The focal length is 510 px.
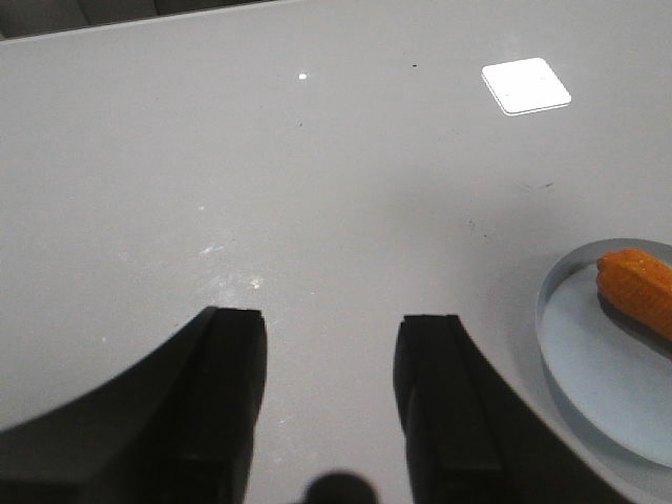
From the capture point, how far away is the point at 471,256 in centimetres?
46.0

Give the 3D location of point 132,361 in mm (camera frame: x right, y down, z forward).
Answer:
(-161, 105, 408)

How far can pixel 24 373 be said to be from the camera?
40.4cm

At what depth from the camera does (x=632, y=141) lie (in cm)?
54.1

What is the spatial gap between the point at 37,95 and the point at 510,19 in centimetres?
59.7

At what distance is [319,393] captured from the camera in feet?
1.277

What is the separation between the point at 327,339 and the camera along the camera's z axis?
16.34 inches

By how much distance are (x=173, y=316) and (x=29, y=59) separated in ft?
1.442

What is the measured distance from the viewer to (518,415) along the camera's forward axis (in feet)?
0.273

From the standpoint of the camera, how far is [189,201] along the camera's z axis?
0.507m

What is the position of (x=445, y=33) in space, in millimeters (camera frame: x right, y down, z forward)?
(140, -252, 668)

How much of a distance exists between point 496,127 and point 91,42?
0.518 m

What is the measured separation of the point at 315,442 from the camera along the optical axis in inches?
14.49

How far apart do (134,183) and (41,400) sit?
219mm

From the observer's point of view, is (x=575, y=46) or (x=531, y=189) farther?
(x=575, y=46)

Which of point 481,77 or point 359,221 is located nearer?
point 359,221

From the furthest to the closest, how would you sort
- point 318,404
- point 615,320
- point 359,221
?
point 359,221 → point 615,320 → point 318,404

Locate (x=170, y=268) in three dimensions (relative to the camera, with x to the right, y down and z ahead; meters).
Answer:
(-0.148, 0.035, 0.460)

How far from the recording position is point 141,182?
523 mm

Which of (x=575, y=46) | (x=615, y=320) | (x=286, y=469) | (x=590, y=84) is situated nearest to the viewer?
(x=286, y=469)

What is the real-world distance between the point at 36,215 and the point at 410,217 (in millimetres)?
359

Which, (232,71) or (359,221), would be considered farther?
(232,71)

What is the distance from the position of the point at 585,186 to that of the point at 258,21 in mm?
459
